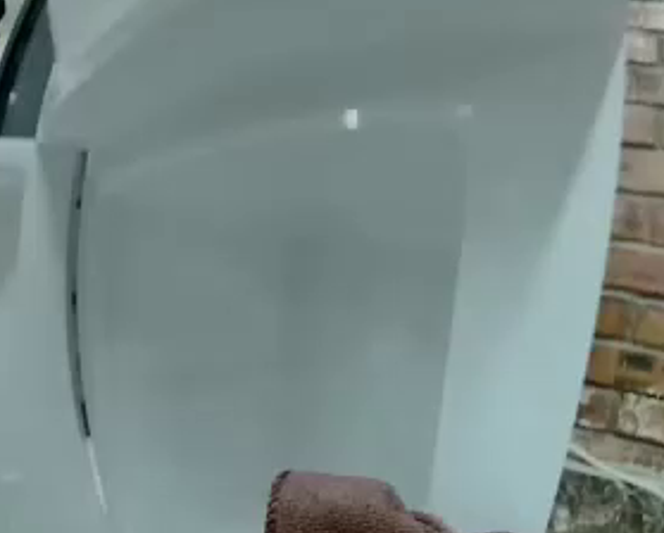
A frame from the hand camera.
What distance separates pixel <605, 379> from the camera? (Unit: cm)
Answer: 32.7 cm.
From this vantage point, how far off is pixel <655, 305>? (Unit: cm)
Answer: 30.5 cm.
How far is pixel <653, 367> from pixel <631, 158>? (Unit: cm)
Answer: 25.9 cm.
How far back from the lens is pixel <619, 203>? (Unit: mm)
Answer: 348 mm.
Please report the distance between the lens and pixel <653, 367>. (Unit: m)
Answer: 0.294 m.
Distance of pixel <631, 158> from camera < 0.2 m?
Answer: No.
